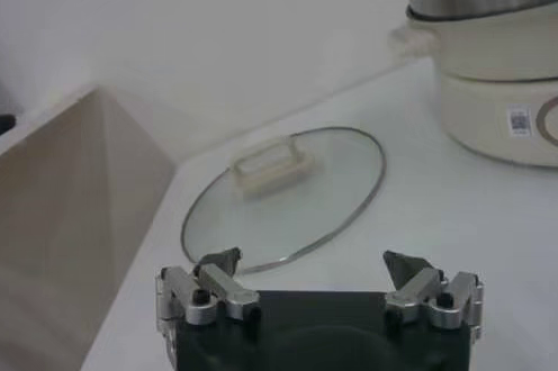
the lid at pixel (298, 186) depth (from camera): 47.0 cm
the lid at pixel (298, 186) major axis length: 27.4 cm
